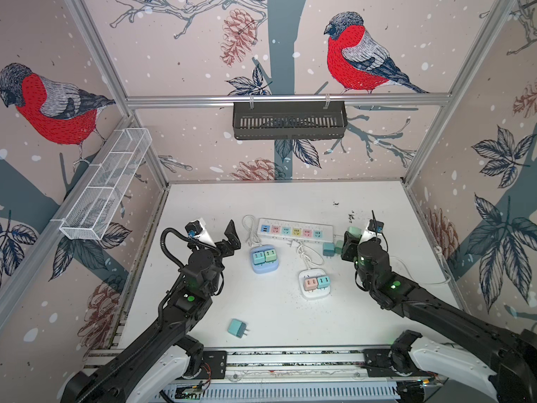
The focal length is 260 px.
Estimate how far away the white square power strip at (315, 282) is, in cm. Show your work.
Real size ≈ 10.6 cm
Endpoints: (315, 267), (315, 298)
Size in pixels = 298 - 267 = 31 px
Distance = focal length · real size / size in pixels = 260 · 10.6 / 31 = 88.9 cm
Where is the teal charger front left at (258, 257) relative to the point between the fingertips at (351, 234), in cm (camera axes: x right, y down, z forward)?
-30.5, 8.8, 6.8
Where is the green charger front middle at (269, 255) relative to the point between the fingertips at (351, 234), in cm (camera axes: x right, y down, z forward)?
-26.8, 8.4, 7.8
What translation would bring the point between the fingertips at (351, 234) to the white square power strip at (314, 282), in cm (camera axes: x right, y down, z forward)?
-12.1, 15.8, 0.6
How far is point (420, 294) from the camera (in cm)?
56.4
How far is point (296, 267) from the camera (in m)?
0.950
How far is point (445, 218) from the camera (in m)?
0.993
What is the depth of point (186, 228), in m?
0.647
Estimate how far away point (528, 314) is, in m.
0.669
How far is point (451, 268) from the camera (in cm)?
97.8
